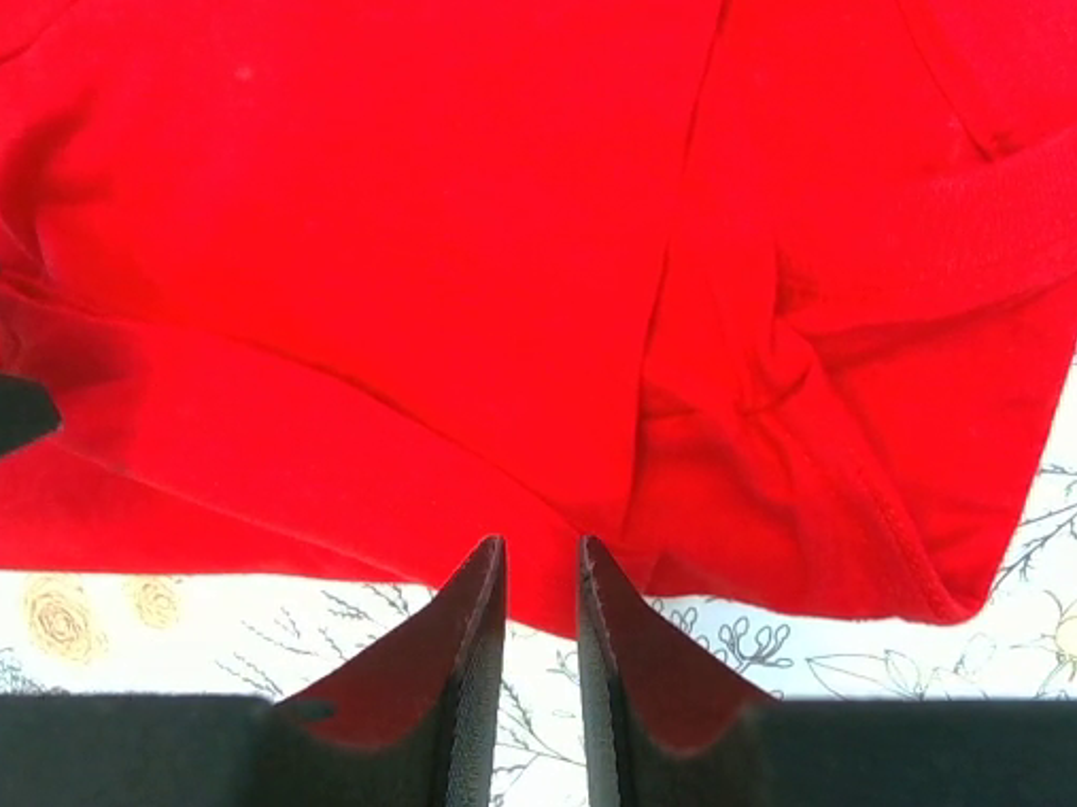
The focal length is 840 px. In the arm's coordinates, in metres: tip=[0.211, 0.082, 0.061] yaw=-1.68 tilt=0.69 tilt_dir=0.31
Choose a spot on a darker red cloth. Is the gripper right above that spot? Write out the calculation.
Darker red cloth: at (680, 245)
Spot straight below the gripper: (592, 497)
Error right in the image ≈ 0.016 m
Error up in the image ≈ 0.053 m
Image right, in the arm's axes = (cos(yaw), sin(yaw)) = (cos(-1.68), sin(-1.68)) = (-0.109, -0.994)
Image up, in the arm's axes = (-sin(yaw), cos(yaw)) = (0.994, -0.109)
Move = error right × image right + error up × image up = 0.016 × (-0.109, -0.994) + 0.053 × (0.994, -0.109) = (0.051, -0.022) m
New position = tip + move = (0.211, 0.082) + (0.051, -0.022) = (0.262, 0.060) m
Distance to move = √(0.051² + (-0.022)²) = 0.056 m
Lined up (within 0.02 m)? 0.056 ≥ 0.02, so no
